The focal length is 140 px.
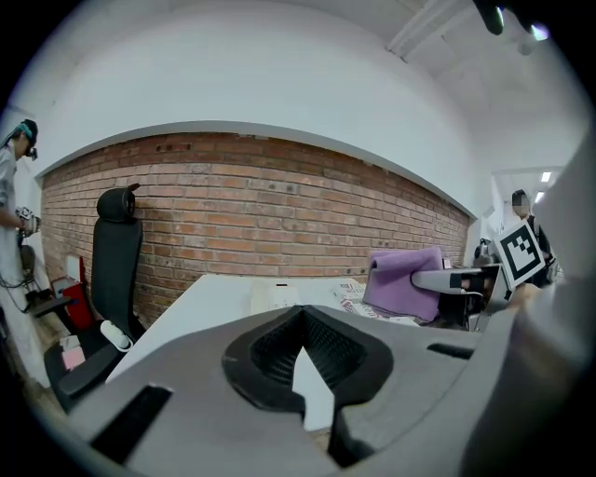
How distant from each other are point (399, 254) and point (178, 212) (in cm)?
84.0

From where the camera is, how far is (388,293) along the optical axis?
0.200 meters

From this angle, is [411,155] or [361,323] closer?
[361,323]

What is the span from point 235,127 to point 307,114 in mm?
321

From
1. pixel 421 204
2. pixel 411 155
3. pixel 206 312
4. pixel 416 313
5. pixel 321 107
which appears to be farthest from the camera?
pixel 421 204

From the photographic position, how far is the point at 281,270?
70.4cm

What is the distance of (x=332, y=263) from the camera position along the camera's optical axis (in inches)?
30.19

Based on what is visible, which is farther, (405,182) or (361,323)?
(405,182)

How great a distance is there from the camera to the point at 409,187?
856 mm

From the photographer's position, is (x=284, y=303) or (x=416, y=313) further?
(x=284, y=303)

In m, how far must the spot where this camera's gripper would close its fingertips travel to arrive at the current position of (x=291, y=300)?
0.333

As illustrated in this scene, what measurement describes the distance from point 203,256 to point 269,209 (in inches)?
15.78

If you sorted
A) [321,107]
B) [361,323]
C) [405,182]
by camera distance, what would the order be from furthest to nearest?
1. [405,182]
2. [321,107]
3. [361,323]

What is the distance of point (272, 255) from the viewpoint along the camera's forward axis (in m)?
0.684

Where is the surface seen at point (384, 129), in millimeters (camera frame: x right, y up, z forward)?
(468, 600, 598)

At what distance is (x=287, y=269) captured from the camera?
70.9cm

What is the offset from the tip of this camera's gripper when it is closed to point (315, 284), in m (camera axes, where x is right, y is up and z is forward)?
(0.068, -0.179, 0.561)

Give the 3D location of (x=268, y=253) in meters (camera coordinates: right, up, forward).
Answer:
(-0.153, -0.080, 0.679)

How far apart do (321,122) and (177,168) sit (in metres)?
0.722

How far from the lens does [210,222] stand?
59.8cm

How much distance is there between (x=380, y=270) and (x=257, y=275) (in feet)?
1.975

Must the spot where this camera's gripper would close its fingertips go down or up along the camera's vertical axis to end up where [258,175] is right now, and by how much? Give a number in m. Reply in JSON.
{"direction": "up", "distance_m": 0.350}

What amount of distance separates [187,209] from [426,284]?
0.852 meters

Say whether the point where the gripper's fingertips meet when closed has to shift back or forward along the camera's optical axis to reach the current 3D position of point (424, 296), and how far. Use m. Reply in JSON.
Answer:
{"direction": "forward", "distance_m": 0.057}

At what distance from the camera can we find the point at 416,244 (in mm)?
938

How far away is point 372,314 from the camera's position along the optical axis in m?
0.385

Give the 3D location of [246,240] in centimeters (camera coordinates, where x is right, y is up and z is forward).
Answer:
(-25.5, -1.5, 64.7)
